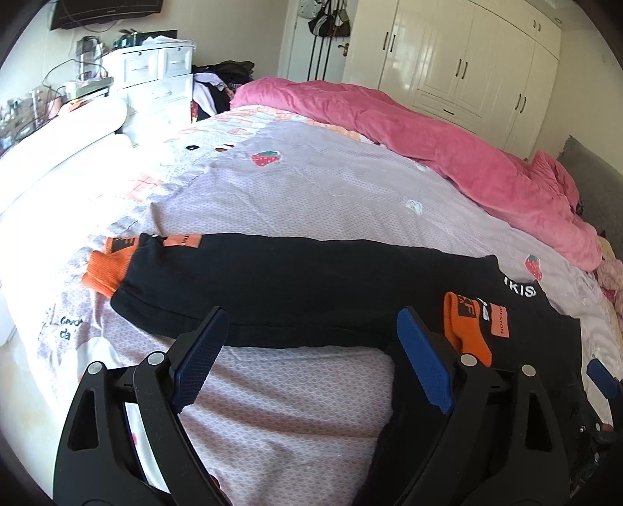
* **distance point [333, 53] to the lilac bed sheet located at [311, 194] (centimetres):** 317.4
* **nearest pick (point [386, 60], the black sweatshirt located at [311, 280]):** black sweatshirt located at [311, 280]
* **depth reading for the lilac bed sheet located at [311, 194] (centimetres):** 34.7
